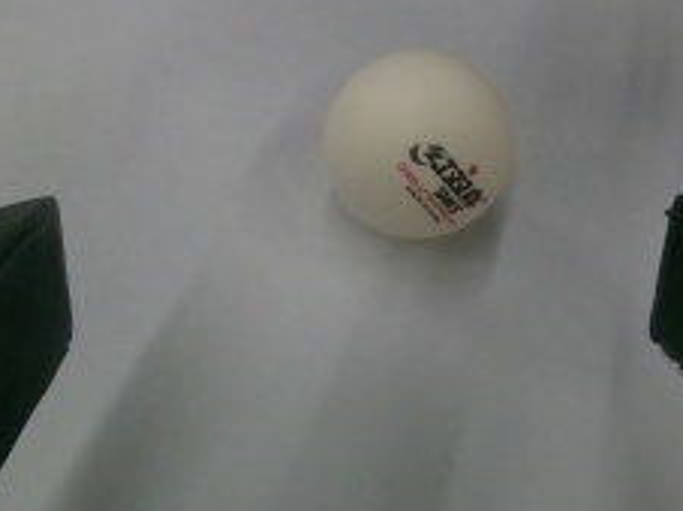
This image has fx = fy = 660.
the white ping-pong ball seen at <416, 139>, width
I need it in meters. 0.037 m
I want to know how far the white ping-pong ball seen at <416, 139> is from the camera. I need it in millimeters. 122 mm
